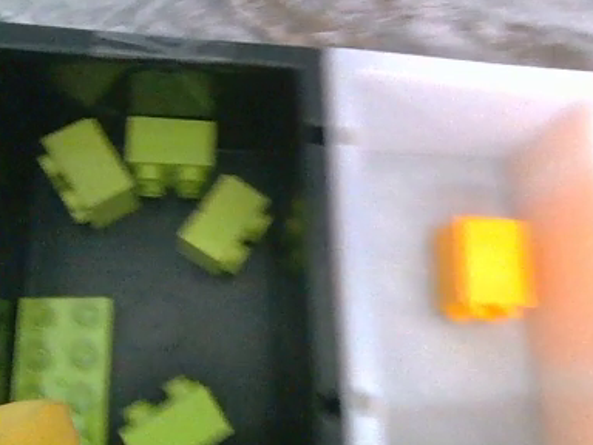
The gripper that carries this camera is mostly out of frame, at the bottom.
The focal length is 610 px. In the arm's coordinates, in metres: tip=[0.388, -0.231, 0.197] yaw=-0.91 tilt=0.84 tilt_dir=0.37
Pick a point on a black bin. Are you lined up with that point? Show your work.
Black bin: pixel (258, 340)
Going straight down, the gripper lands at: (249, 429)
Offset right in the picture ≈ 0.001 m
Offset up in the picture ≈ 0.036 m
Picture right, in the arm's axes = (cos(yaw), sin(yaw)) = (cos(-0.91), sin(-0.91)) = (0.614, -0.790)
Picture up, in the arm's axes = (-sin(yaw), cos(yaw)) = (0.790, 0.614)
Move = offset right × picture right + offset up × picture up = 0.001 × (0.614, -0.790) + 0.036 × (0.790, 0.614) = (0.029, 0.021) m
Goal = tip + move = (0.388, -0.231) + (0.029, 0.021) = (0.417, -0.210) m
Distance to move = √(0.029² + 0.021²) = 0.036 m
Lined up (within 0.02 m)? 0.036 ≥ 0.02, so no
